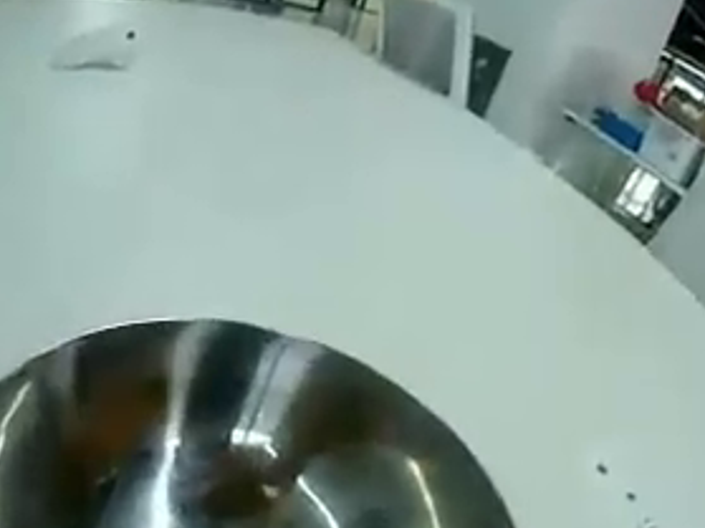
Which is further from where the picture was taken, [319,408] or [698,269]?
[698,269]

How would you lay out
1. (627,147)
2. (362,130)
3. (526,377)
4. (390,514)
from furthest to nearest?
(627,147), (362,130), (526,377), (390,514)

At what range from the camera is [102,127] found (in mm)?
542

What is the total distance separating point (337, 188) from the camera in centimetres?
58.5

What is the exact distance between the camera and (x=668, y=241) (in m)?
1.46

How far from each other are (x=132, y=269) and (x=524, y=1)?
9.721ft

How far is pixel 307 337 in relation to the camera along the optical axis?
359mm

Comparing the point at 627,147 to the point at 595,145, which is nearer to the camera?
the point at 627,147

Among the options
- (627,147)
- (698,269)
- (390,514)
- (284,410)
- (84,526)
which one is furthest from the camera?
(627,147)

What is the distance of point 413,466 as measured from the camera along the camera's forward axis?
0.18 meters

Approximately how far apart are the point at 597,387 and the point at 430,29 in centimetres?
113.3

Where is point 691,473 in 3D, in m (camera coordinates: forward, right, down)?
(0.387, 0.316, 0.174)

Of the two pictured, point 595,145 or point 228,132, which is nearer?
point 228,132

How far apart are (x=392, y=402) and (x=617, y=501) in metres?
0.25

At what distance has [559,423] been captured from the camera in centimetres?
37.8

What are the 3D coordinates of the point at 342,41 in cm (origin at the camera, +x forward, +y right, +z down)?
(159.9, -1.5, -71.0)

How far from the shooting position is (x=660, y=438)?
16.29 inches

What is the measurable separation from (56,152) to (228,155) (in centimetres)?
18.8

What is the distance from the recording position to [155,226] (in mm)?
410

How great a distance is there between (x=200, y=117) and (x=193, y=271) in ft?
1.14

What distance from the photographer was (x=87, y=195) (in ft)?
1.36

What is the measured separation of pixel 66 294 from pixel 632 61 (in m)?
3.45

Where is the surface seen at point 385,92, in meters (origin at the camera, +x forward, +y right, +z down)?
(1.118, 0.077, -0.374)
